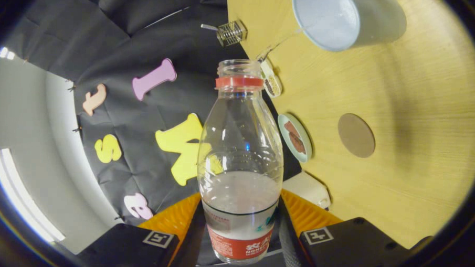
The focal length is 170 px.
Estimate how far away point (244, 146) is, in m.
0.10
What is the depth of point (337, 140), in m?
0.41
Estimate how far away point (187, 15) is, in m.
0.84
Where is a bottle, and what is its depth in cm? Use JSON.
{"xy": [241, 160], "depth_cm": 9.8}
